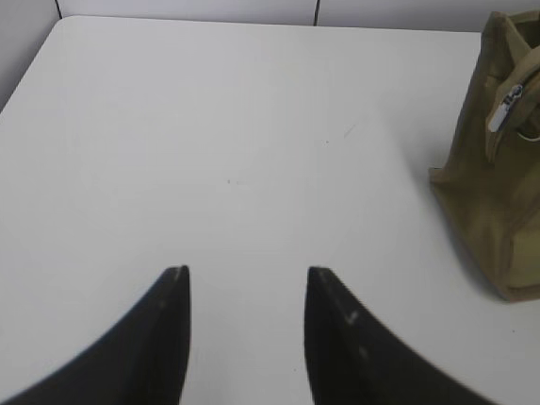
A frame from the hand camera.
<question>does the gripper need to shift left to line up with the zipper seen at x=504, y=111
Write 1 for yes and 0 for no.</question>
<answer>0</answer>
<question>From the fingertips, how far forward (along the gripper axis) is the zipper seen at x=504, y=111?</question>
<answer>Approx. 227 millimetres.</answer>
